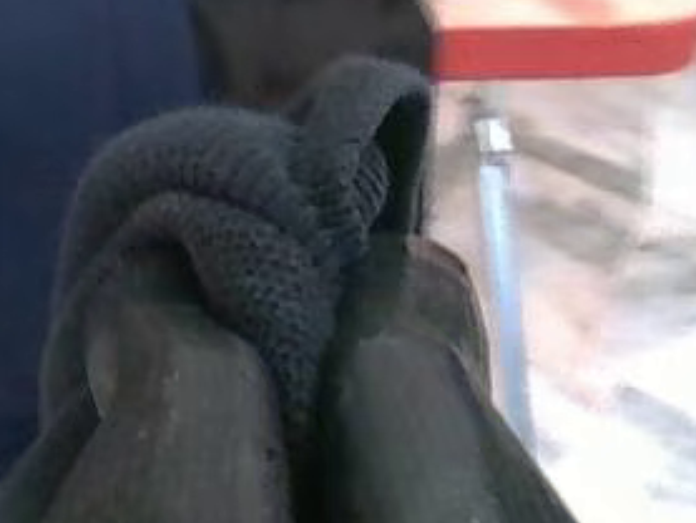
Please report the distance between the lens and point [272, 355]. [metres] Use a full sentence. The distance between the lens and point [272, 355] is 0.074 m.
How far off is point [692, 350] from whoever took this picture? [metres] Use a full sentence. Point [692, 350] sits 1.208 m from the camera.
between point [521, 18] and point [498, 167] which is further from camera
Use a full sentence. Between point [521, 18] and point [498, 167], the greater distance from the camera belongs to point [498, 167].
